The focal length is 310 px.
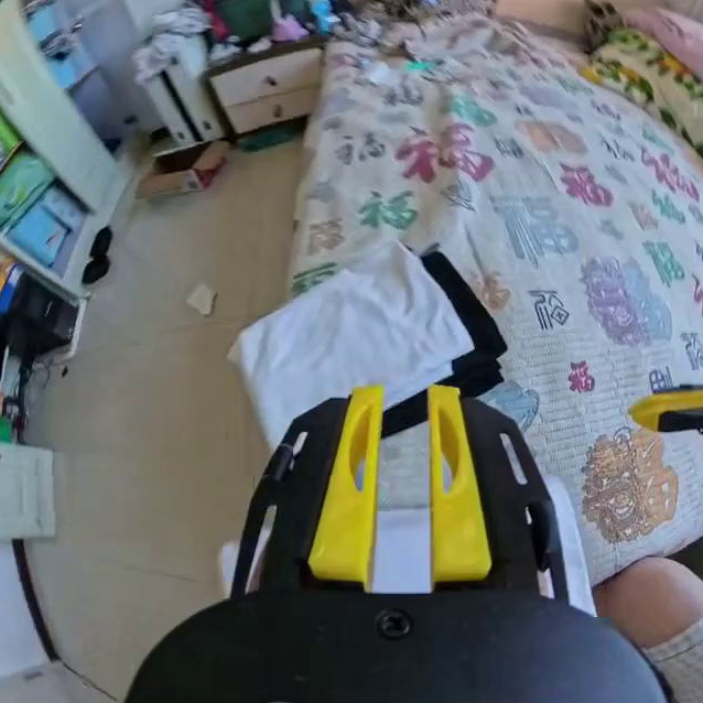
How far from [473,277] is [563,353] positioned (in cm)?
18.7

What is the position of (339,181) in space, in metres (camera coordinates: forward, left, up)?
(0.604, 0.034, 0.356)

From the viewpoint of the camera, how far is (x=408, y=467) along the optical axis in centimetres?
37.1

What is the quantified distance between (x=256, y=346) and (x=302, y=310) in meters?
0.078

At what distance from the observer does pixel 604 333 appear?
15.77 inches

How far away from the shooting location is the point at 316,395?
0.367 metres

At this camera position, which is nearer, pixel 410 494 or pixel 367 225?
pixel 410 494

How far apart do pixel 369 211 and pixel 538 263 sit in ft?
1.049

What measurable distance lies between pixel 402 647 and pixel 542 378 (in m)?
0.444

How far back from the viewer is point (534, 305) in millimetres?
432

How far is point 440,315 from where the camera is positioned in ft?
1.312

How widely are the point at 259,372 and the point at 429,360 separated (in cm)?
21.4

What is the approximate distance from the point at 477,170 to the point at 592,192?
0.924 feet

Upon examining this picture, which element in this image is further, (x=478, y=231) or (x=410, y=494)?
(x=478, y=231)

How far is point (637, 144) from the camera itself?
0.590 meters

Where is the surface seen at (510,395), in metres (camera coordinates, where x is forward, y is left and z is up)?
(0.389, -0.221, -0.059)

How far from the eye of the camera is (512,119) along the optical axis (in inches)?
25.15

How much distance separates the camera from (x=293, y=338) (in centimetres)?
40.2

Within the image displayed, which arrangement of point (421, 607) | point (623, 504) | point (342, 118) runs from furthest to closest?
point (342, 118), point (623, 504), point (421, 607)

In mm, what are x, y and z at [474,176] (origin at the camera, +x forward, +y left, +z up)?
(547, -235, 364)

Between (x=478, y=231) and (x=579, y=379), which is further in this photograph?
(x=478, y=231)

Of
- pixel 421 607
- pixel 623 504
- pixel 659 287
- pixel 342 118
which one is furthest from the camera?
pixel 342 118

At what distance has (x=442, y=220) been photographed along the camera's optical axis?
19.97 inches
